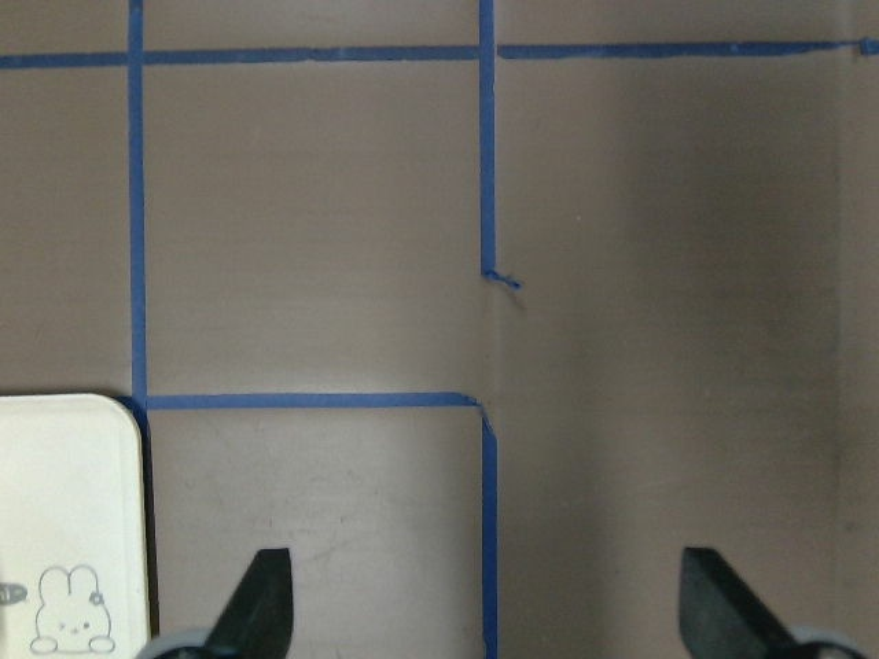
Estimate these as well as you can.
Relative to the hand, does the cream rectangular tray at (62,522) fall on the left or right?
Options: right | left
left
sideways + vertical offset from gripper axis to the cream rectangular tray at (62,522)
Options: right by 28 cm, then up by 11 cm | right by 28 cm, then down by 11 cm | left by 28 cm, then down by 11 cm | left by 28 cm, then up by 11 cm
left by 28 cm, then down by 11 cm
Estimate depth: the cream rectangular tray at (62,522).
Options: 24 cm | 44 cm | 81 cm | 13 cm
44 cm
